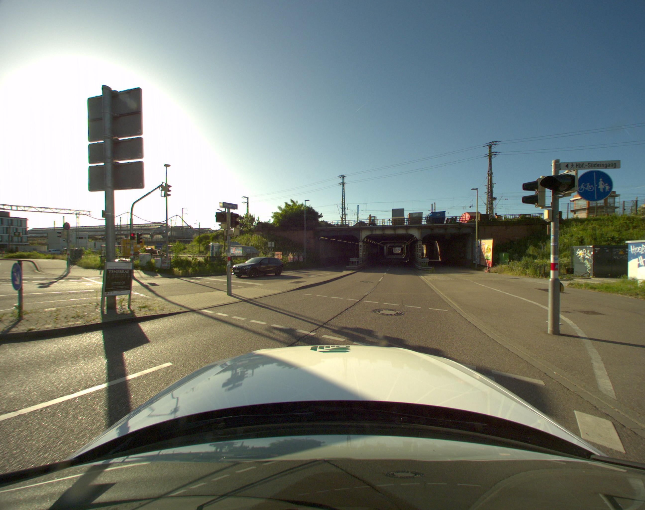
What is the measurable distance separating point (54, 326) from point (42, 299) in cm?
532

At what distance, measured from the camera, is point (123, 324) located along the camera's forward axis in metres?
5.44

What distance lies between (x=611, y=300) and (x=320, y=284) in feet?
35.5

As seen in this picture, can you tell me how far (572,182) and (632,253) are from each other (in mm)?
12196

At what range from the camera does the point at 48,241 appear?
2322 inches

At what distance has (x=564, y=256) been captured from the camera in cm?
2134

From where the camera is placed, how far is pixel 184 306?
7247mm

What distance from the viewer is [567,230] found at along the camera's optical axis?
2472 cm

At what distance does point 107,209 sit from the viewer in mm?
6367

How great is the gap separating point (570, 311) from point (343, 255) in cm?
4451

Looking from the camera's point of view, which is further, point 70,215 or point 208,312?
point 70,215

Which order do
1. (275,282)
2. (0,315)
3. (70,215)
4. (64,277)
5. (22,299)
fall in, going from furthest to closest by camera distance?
(70,215), (64,277), (275,282), (22,299), (0,315)

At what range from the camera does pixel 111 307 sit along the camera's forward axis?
6.42 m

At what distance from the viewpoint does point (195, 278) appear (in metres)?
18.3

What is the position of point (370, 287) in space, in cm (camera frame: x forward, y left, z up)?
(1214, -221, -167)

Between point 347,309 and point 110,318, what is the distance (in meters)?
5.76

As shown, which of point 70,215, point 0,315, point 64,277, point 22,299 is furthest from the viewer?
point 70,215

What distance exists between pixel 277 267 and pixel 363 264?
15.9m

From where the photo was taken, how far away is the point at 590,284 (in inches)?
441

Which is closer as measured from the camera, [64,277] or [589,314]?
[589,314]

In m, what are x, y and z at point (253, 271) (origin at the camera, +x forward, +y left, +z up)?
(17.89, 5.42, -1.31)

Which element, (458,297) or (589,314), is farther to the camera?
(458,297)

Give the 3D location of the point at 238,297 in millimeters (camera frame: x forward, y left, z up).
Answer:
(8999, 3320, -1603)
